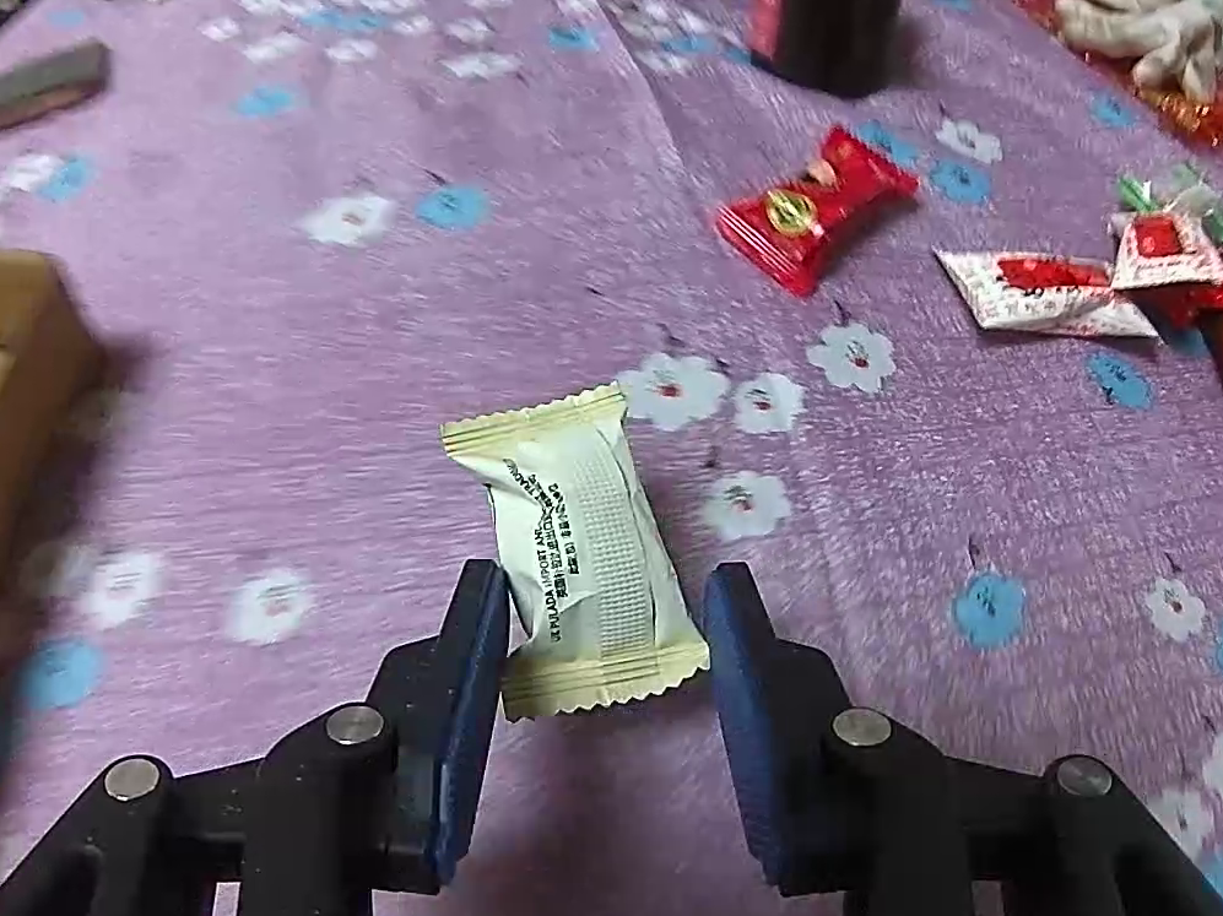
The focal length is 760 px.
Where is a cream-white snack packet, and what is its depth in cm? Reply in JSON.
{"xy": [610, 632], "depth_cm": 11.4}
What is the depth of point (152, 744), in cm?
12.2
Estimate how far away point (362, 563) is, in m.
0.151
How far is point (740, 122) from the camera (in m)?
0.251
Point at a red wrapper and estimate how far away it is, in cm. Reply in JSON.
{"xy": [794, 227], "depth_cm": 20.1}
